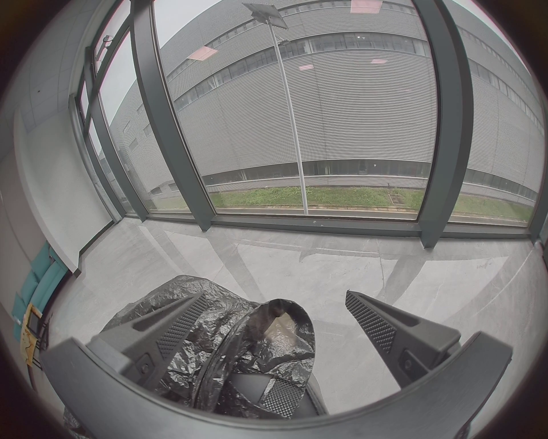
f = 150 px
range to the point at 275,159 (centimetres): 73.6
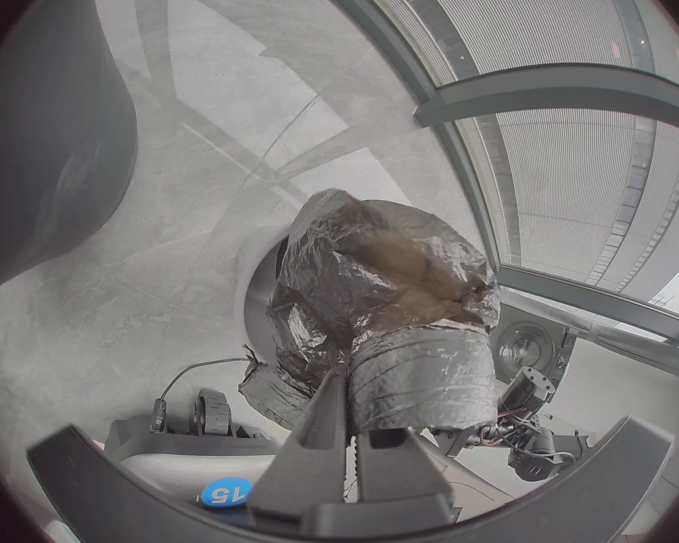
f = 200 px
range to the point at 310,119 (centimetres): 39.6
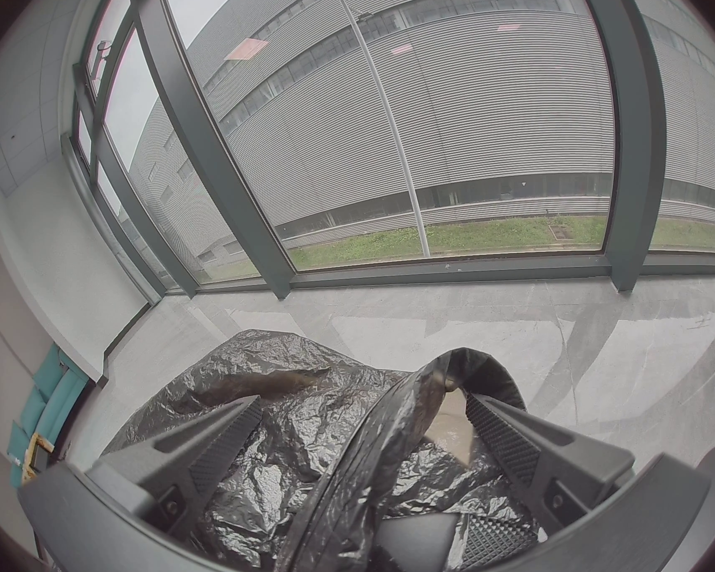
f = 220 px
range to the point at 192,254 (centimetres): 149.6
